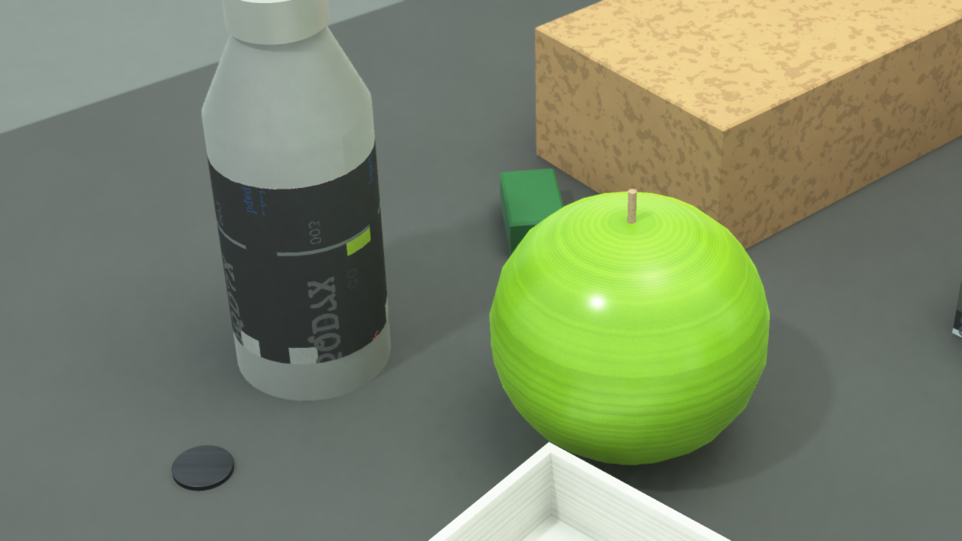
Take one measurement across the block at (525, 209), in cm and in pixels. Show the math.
Actual size ≈ 2.2 cm
Endpoints: (502, 214), (562, 203)
Size in the image = √((562 - 502)² + (214 - 203)²) = 61 px
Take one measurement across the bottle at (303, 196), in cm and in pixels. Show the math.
Actual size ≈ 5.0 cm
Endpoints: (214, 205), (378, 190)
Size in the image = √((378 - 214)² + (205 - 190)²) = 165 px
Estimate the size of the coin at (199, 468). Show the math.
Actual size ≈ 1.8 cm
Endpoints: (172, 473), (233, 463)
Size in the image = √((233 - 172)² + (473 - 463)²) = 62 px
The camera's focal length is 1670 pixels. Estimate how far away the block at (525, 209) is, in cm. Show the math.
Depth = focal length × actual size / size in the image = 1670 × 2.2 / 61 = 60.2 cm
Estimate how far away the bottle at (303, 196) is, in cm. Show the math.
Depth = focal length × actual size / size in the image = 1670 × 5.0 / 165 = 50.6 cm
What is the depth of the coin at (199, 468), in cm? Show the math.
Depth = focal length × actual size / size in the image = 1670 × 1.8 / 62 = 48.5 cm
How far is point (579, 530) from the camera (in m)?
0.48
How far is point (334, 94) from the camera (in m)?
0.48
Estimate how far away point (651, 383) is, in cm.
46.1
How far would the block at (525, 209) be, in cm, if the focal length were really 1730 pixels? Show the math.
Depth = focal length × actual size / size in the image = 1730 × 2.2 / 61 = 62.4 cm
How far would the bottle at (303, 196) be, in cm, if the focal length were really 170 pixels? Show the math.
Depth = focal length × actual size / size in the image = 170 × 5.0 / 165 = 5.2 cm
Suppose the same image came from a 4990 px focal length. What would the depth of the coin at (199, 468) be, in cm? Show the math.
Depth = focal length × actual size / size in the image = 4990 × 1.8 / 62 = 144.9 cm
